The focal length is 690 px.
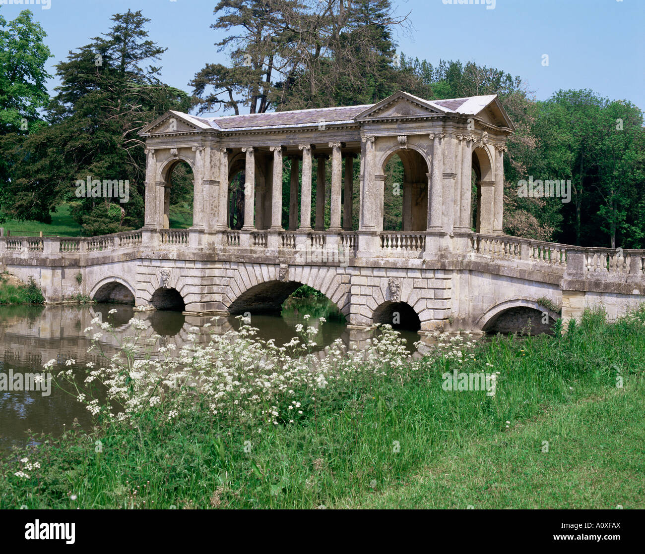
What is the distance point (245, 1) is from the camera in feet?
132

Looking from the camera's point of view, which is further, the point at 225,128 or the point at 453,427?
the point at 225,128

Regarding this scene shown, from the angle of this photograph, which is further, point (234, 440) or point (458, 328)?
point (458, 328)

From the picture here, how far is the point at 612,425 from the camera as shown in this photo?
9.27 m

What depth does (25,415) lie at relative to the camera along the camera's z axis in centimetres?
1280

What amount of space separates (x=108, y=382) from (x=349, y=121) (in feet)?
53.3

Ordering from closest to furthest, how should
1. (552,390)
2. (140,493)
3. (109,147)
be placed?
1. (140,493)
2. (552,390)
3. (109,147)

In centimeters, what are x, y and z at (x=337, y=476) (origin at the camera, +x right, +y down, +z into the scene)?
(17, 235, 812)

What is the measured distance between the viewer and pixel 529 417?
10.2 m

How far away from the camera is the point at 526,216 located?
35.9m

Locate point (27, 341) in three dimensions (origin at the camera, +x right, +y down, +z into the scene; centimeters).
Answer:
(-916, 199, 2145)

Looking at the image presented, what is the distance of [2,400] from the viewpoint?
46.1 feet

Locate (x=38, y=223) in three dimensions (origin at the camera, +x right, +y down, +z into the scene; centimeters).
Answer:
(-1910, -363, 4662)

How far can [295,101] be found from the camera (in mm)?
35688

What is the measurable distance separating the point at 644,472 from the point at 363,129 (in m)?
16.7

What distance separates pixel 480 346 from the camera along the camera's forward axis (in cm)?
1508

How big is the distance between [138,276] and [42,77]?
61.7 feet

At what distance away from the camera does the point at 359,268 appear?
75.5ft

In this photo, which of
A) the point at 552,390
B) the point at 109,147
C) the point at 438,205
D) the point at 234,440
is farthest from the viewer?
the point at 109,147

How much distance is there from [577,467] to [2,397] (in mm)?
11417

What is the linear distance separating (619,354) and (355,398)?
512 cm

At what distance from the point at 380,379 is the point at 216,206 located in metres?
16.8

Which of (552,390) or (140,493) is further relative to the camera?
(552,390)
